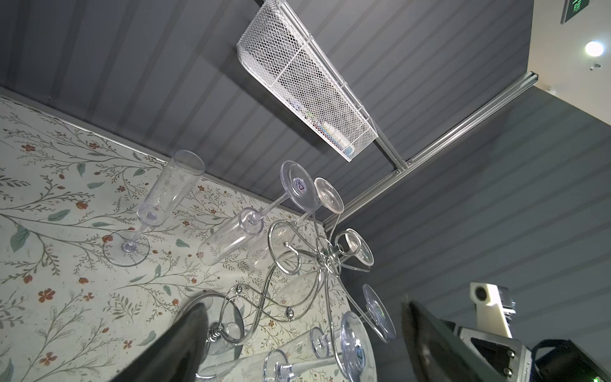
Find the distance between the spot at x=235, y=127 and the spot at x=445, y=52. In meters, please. 0.626
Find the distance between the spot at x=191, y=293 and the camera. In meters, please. 0.449
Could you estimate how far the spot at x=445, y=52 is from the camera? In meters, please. 0.603
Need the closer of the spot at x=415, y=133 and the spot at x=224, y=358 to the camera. spot at x=224, y=358
